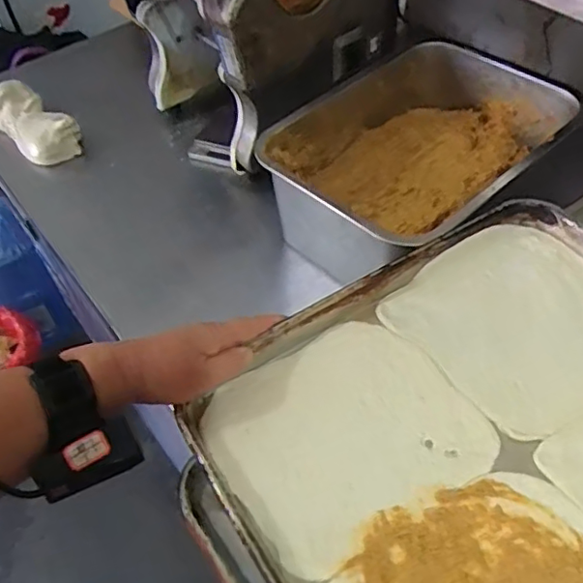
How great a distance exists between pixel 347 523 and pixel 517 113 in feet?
2.062

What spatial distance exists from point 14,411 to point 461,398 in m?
0.333

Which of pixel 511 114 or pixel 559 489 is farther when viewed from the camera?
pixel 511 114

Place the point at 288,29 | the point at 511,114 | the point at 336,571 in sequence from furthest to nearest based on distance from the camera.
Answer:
the point at 511,114
the point at 288,29
the point at 336,571

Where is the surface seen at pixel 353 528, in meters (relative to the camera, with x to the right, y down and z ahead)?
(0.044, 0.167, 0.402)

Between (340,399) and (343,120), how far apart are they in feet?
1.549

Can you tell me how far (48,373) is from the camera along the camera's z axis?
0.404 m

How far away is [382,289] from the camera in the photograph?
534 mm

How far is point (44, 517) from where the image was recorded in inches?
53.19

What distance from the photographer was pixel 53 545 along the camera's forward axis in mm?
1323

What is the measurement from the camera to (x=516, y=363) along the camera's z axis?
19.25 inches

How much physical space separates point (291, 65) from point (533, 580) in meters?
0.650

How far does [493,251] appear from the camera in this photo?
1.852 feet

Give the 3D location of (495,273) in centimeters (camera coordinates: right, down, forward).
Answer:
(18.9, -1.6, 55.1)

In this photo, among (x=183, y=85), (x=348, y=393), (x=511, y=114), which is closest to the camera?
(x=348, y=393)

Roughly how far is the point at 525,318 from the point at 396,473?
0.189 m

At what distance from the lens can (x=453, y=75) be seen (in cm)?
84.6

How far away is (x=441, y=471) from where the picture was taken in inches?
16.81

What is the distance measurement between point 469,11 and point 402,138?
401 mm

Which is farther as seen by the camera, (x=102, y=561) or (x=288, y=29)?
(x=102, y=561)

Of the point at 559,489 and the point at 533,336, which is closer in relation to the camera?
the point at 559,489

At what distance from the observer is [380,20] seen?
90.4 centimetres

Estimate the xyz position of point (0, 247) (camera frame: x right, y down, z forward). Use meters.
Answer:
(-0.676, -0.098, 1.363)
